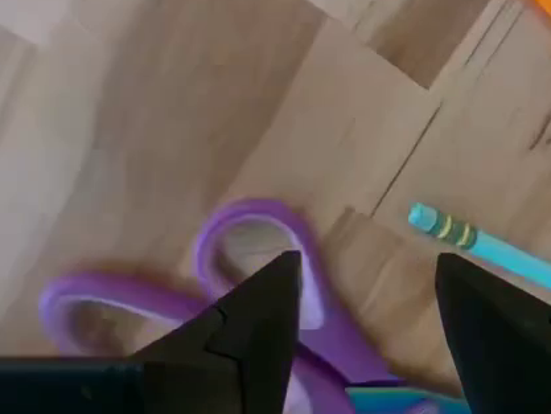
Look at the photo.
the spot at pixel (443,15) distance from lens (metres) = 0.108
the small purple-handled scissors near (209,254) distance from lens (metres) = 0.127
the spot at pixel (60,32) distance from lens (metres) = 0.112
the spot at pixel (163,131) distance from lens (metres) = 0.119
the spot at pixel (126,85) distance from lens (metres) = 0.115
